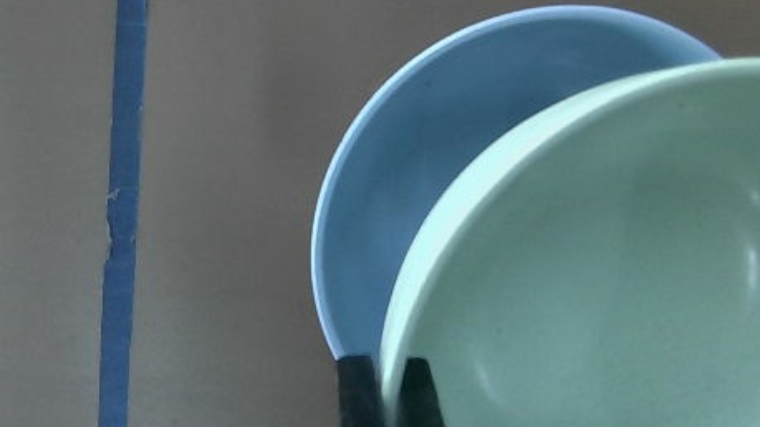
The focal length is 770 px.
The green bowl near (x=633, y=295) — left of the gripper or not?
No.
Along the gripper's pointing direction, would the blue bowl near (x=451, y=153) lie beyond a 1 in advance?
Yes.
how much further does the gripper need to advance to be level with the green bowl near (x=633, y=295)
2.8 cm.
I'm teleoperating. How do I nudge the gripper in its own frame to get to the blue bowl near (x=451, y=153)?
Right: 2.8 cm, then up: 4.1 cm, then forward: 8.8 cm.
